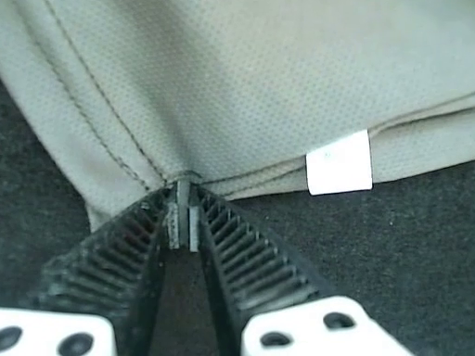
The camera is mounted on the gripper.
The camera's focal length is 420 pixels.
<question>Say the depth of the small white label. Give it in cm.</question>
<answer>15 centimeters.</answer>
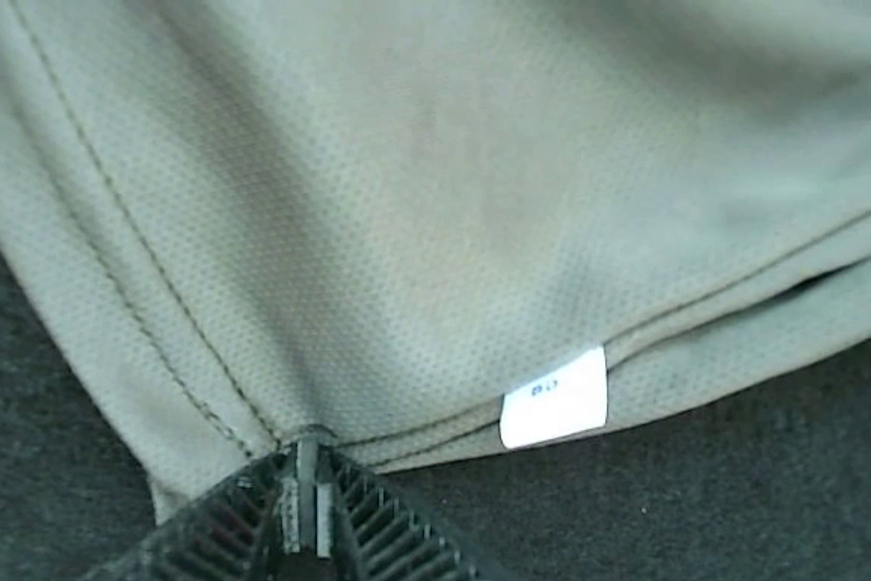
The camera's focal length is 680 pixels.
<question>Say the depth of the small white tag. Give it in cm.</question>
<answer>16 centimeters.</answer>
